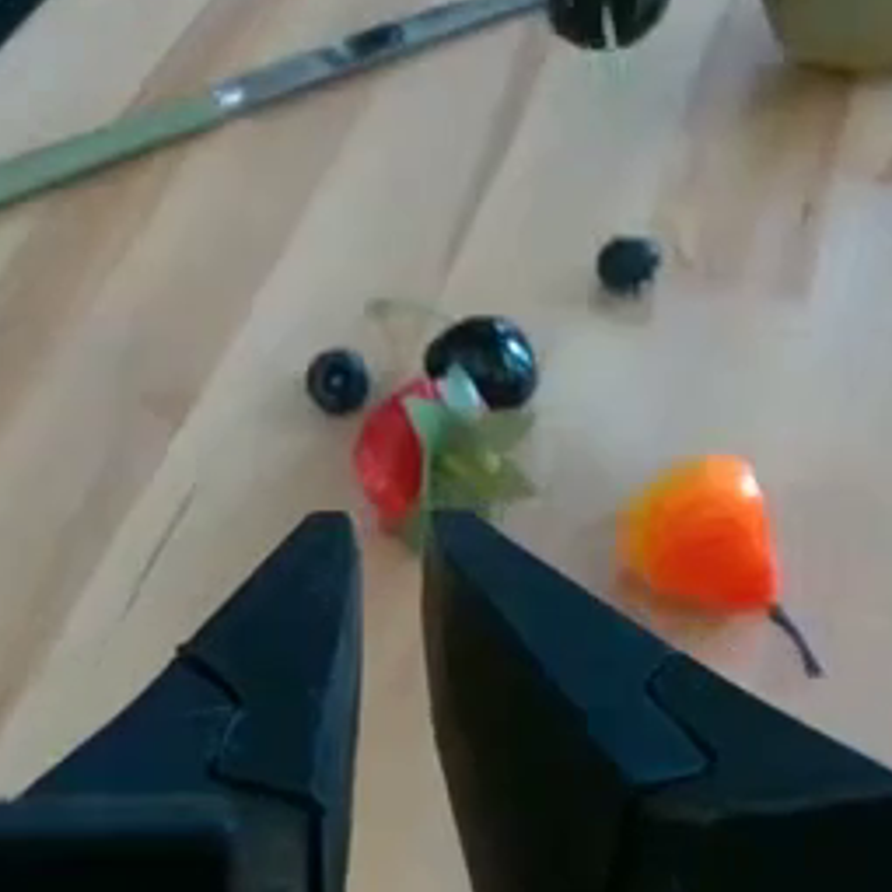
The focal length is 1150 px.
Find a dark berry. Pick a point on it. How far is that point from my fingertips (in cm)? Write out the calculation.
Where the fingertips would meet: at (413, 570), depth: about 10.9 cm
Dark berry: at (484, 344), depth: about 25.6 cm
Forward = object depth - fingertip depth = 25.6 - 10.9 = 14.7 cm
Right of the fingertips: about 3.0 cm
Down from the fingertips: about -2.6 cm
Total distance = sqrt(forward^2 + right^2 + down^2) = sqrt(14.7^2 + 3.0^2 + (-2.6)^2) = 15.2 cm
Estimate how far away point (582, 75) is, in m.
0.344
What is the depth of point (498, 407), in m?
0.254
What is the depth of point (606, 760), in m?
0.061
